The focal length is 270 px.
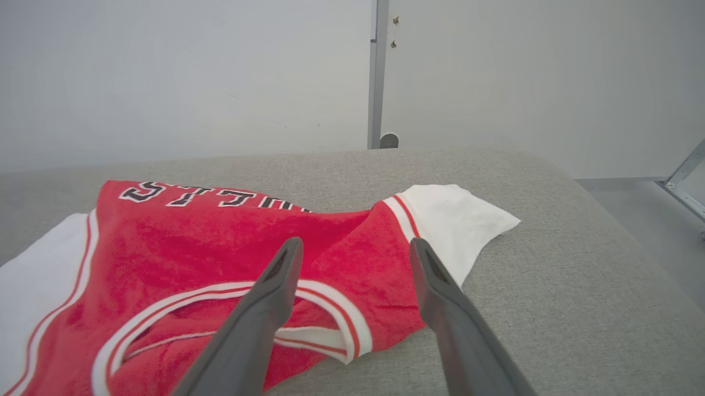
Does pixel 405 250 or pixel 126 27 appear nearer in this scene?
pixel 405 250

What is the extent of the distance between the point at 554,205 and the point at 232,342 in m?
0.34

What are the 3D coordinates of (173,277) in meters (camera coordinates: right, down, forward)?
(-0.109, 0.049, 0.164)

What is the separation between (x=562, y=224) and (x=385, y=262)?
20.7cm

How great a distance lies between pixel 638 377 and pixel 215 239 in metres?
0.30

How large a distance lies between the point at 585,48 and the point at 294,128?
1.964 ft

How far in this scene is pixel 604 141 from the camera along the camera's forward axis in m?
0.66

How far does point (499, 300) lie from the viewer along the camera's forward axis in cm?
20.6

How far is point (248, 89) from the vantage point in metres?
0.48

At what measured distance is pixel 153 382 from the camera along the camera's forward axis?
0.13m

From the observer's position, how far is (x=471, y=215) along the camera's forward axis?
240 mm

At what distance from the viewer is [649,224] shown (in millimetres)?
764

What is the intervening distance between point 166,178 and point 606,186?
108.6 centimetres

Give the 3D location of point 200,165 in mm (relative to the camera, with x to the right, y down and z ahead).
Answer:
(-191, -41, 343)

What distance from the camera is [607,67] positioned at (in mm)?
537

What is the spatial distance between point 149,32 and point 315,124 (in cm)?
29.8

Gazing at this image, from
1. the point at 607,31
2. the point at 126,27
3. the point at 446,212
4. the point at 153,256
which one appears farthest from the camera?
the point at 607,31

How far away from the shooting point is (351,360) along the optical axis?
0.17 metres

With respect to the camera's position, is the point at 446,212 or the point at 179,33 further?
the point at 179,33

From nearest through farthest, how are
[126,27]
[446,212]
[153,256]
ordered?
[153,256] < [446,212] < [126,27]

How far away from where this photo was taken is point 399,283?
18.5 centimetres

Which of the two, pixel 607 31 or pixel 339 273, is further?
pixel 607 31

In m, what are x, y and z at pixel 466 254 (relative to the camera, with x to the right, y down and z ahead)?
(0.098, 0.048, 0.228)
